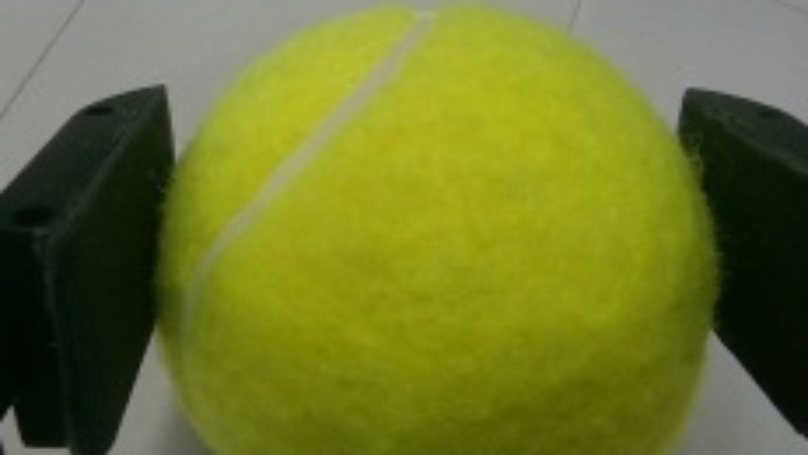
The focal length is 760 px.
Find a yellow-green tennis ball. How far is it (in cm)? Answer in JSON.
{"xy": [438, 267], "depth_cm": 7.7}
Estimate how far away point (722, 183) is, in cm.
9.9
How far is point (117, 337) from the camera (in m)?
0.088
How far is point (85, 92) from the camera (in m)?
0.142
